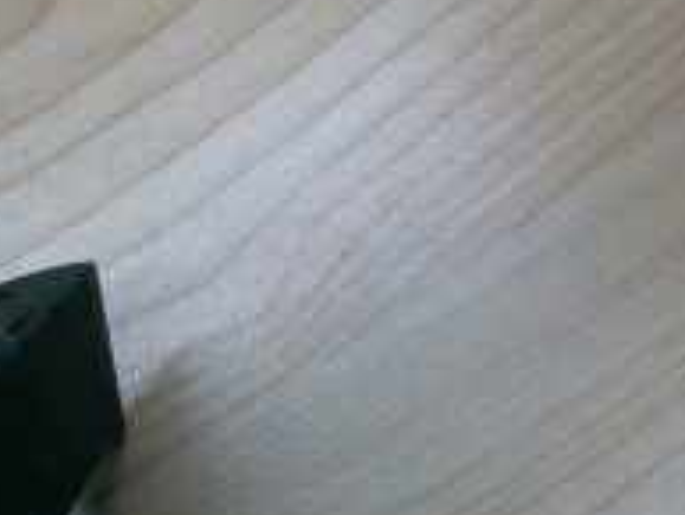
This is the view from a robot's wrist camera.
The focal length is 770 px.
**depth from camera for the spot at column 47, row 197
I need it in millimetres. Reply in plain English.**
The scene depth at the spot at column 47, row 197 is 112 millimeters.

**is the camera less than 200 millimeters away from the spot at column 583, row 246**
Yes.

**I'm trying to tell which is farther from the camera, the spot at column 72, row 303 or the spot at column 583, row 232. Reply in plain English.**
Of the pair the spot at column 72, row 303 and the spot at column 583, row 232, the one farther out is the spot at column 583, row 232.

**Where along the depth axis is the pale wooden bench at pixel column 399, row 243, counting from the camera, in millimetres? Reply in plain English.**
The estimated depth of the pale wooden bench at pixel column 399, row 243 from the camera is 104 millimeters.

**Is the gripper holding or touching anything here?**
Nothing that can be seen.

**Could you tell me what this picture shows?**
It shows a pale surface with a slanting wood grain, with a dark, blocky piece poking in at the lower left.

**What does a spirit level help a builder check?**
It shows whether a surface is truly horizontal or vertical.

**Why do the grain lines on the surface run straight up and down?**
They don't; they run diagonally.

